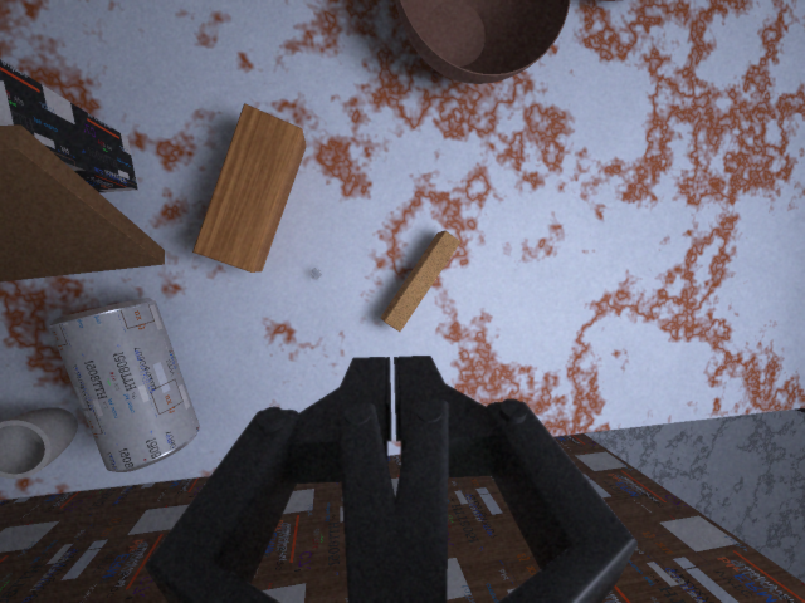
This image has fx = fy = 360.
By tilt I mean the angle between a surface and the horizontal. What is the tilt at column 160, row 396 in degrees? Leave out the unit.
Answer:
53
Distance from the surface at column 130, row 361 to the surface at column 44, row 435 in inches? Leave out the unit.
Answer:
3.7
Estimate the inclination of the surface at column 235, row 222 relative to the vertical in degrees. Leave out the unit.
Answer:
90
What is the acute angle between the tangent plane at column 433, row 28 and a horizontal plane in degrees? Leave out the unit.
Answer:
2
